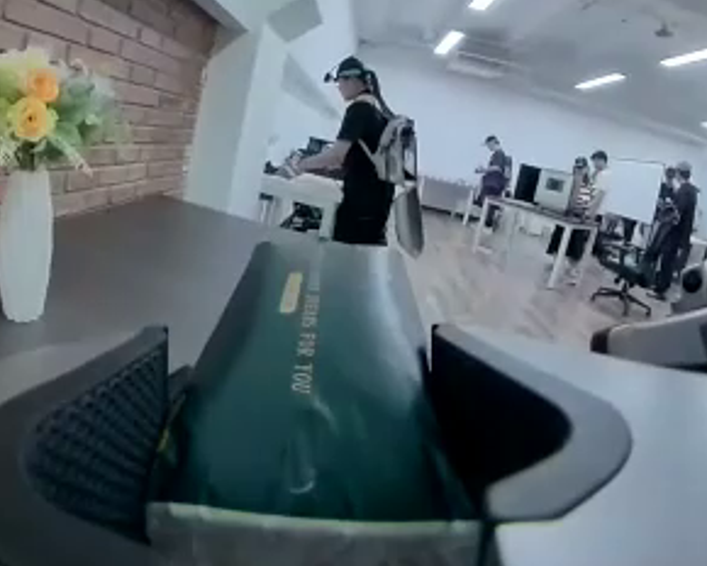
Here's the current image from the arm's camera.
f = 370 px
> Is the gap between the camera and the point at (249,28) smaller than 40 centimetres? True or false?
false
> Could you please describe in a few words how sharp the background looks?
Somewhat blurry and soft.
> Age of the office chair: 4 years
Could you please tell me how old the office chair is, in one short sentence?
The office chair is 4 years old.
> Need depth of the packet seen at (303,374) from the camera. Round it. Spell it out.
eleven centimetres
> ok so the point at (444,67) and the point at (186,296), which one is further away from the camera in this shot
the point at (444,67)
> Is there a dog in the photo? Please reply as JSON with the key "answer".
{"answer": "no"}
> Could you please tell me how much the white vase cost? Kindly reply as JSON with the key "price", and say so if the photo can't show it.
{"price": "cannot tell from the photo"}
